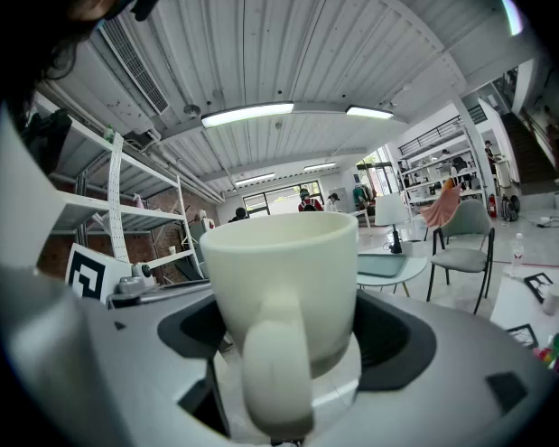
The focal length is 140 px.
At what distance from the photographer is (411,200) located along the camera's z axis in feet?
8.579

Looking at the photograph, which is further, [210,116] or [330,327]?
[210,116]

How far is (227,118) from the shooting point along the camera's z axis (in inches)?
56.15

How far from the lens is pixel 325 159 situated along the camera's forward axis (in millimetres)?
4247

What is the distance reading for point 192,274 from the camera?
45.37 inches

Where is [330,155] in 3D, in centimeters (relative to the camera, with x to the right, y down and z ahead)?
(160.2, -213.9, 386.9)

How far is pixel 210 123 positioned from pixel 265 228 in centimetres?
201.1

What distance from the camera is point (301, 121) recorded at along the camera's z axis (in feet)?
7.636

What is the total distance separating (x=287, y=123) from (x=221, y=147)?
1.417 m

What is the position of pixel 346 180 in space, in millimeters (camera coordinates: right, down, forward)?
(2752, -1805, 5148)

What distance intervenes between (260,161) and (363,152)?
3.558 metres

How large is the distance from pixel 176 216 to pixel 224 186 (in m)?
3.457

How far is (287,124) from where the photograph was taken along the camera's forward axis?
2.343 metres

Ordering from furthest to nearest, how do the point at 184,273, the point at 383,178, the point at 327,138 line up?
the point at 383,178
the point at 327,138
the point at 184,273

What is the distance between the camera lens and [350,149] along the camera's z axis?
395.5 cm

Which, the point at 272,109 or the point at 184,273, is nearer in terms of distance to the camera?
the point at 184,273

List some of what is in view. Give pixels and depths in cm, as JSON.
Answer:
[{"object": "cup", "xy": [284, 274], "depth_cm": 4.6}]

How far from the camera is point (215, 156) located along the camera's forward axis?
9.023 ft
